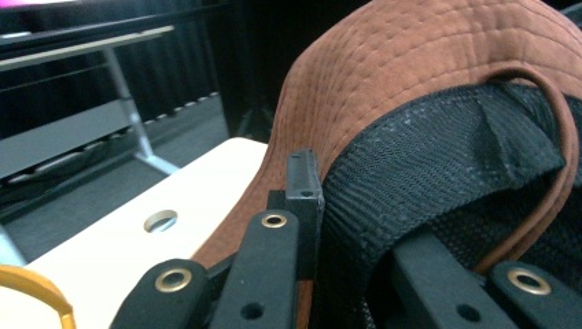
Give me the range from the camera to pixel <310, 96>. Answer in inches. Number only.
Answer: 5.0
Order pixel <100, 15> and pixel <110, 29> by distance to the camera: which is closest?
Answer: pixel <110, 29>
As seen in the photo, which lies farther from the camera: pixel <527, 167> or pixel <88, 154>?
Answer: pixel <88, 154>
